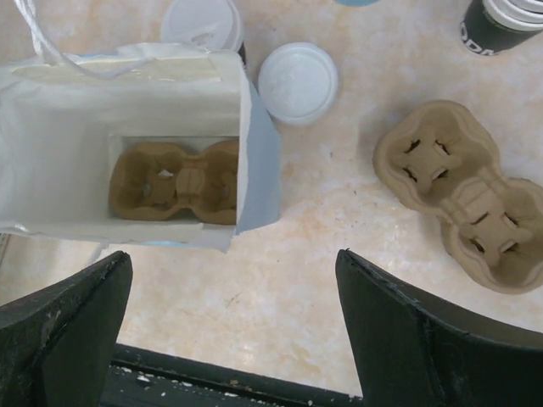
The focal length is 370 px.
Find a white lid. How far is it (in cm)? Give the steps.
Pixel: (299, 72)
Edges: (281, 47), (317, 119)
Span in pixels = sqrt((317 - 281)^2 + (119 - 47)^2) = 80 px
Real span: about 9.5 cm
Distance = focal length * real span / span in pixels = 370 * 9.5 / 80 = 43.9 cm
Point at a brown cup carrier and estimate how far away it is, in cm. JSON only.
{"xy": [511, 231], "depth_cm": 40.2}
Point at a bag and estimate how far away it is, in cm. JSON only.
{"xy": [43, 116], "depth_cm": 32.6}
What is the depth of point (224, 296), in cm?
50.0
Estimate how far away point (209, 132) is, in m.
0.458
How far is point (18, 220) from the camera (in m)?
0.312
